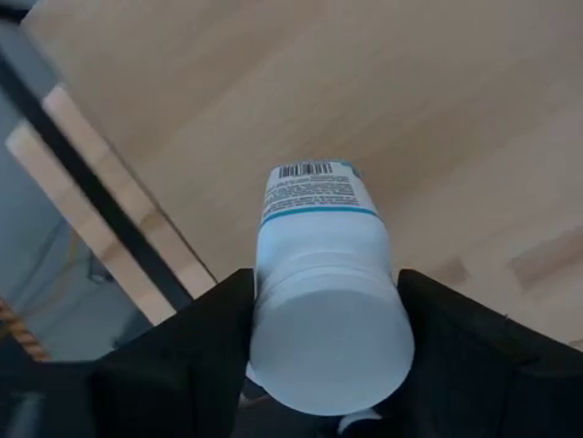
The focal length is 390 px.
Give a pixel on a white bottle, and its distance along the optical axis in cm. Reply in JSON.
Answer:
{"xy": [324, 292], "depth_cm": 8.9}

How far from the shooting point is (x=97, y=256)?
0.39 m

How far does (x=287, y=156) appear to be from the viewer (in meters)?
0.17

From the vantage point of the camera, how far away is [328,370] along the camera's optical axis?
0.09 metres

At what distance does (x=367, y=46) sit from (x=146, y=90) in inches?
3.85

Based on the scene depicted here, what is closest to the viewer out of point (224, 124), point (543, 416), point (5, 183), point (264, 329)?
point (543, 416)

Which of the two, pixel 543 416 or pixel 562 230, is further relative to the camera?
pixel 562 230

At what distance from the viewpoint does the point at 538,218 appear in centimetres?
29.6

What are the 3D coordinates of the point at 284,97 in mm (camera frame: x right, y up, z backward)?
(-3, 51, -165)

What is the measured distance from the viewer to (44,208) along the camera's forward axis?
1.42m

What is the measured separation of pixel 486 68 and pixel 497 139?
0.03 meters

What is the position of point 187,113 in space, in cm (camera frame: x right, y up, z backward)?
(-4.6, 4.7, -17.6)

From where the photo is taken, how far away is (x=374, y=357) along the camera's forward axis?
91 millimetres

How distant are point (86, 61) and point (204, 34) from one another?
0.191 feet

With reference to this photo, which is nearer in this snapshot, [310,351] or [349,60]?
[310,351]

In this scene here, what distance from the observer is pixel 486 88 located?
148mm

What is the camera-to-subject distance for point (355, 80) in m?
0.16
